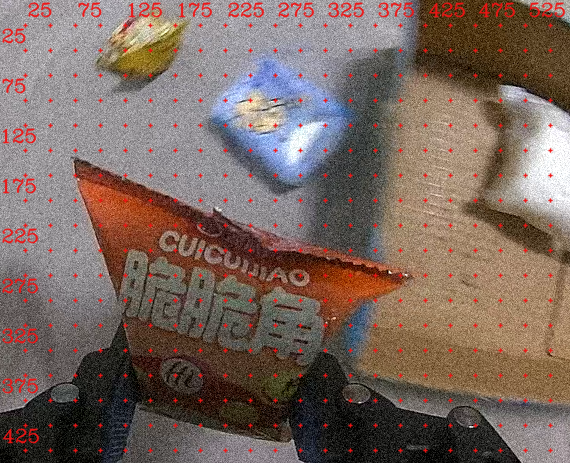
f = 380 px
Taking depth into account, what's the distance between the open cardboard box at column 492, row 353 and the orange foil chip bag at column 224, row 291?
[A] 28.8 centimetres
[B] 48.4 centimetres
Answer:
A
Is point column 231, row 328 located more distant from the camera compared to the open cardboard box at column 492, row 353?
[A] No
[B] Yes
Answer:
A
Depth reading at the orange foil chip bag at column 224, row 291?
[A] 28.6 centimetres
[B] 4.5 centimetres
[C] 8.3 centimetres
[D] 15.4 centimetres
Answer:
C
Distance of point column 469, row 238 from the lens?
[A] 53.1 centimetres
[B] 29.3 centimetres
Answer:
B
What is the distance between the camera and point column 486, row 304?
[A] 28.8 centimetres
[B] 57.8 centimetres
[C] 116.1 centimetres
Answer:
A
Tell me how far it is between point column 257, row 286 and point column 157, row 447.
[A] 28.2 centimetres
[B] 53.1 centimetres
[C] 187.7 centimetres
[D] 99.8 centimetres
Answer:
A
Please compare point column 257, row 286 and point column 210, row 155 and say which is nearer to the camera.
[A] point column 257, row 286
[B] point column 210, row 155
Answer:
A
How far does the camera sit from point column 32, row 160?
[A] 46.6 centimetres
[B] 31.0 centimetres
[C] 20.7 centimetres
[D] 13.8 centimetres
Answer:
B
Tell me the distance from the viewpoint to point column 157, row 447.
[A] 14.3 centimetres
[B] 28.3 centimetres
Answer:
B
